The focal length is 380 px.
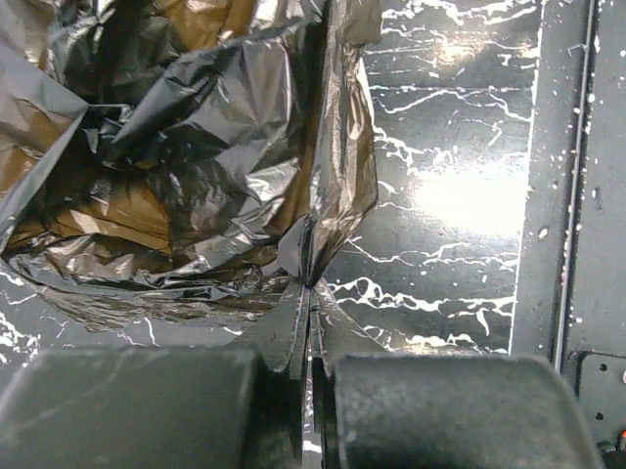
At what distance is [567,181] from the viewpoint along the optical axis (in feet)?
1.105

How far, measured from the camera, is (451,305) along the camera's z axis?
35.5 centimetres

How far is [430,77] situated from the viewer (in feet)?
1.219

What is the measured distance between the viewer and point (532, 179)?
0.343 metres

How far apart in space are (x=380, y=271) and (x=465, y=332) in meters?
0.096

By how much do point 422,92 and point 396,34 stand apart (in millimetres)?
68

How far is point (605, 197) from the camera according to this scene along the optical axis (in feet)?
1.060

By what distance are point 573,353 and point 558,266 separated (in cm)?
7.5

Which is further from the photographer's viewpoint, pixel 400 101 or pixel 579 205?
pixel 400 101

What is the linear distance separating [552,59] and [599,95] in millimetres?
53

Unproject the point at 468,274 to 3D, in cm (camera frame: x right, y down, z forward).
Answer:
(14.2, 3.3, 35.3)

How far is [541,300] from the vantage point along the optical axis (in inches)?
13.27

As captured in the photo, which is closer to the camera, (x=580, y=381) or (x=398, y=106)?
(x=580, y=381)

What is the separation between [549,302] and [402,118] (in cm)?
21.8

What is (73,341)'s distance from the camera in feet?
1.576

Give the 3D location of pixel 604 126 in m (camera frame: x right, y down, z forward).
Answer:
(0.251, -0.097, 0.326)

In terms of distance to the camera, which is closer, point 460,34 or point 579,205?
point 579,205

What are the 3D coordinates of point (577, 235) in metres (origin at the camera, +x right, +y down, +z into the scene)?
(0.229, -0.002, 0.328)

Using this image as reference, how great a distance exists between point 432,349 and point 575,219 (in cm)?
17.1

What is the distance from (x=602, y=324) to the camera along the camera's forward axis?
1.043ft

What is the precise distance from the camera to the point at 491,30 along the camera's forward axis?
14.09 inches
